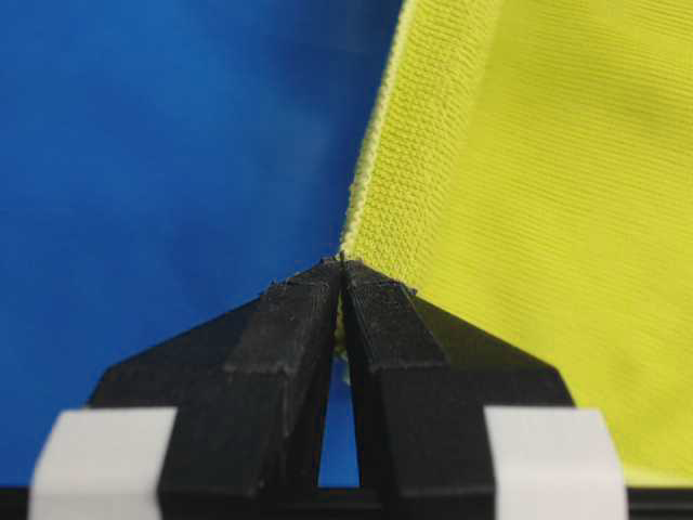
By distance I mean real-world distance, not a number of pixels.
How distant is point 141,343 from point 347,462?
0.341 feet

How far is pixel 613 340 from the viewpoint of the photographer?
0.106m

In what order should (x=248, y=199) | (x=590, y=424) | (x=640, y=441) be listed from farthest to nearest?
(x=248, y=199) > (x=640, y=441) > (x=590, y=424)

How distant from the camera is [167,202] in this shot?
0.225m

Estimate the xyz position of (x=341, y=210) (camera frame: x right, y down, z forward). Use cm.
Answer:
(0.2, -1.4, 22.1)

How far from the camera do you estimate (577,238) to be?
0.187 m

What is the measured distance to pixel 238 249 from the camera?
8.67 inches

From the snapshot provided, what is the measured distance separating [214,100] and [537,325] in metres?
0.149

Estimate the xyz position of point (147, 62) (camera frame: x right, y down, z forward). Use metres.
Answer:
(-0.064, -0.066, 0.236)

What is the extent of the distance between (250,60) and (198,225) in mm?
60

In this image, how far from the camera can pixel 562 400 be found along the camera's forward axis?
6.5cm

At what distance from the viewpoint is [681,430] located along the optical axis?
88mm

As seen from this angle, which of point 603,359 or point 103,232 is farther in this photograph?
point 103,232

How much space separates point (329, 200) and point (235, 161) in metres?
0.034

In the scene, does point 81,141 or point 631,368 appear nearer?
point 631,368

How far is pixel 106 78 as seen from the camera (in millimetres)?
236

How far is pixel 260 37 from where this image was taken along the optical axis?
23.5cm

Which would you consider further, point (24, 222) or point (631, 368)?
point (24, 222)

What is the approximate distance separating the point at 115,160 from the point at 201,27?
55 mm

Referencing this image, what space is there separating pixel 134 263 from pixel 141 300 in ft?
0.317

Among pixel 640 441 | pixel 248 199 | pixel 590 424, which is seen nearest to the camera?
pixel 590 424

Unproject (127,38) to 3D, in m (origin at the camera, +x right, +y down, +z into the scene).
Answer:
(-0.072, -0.076, 0.239)

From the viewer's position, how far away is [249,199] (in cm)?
22.3
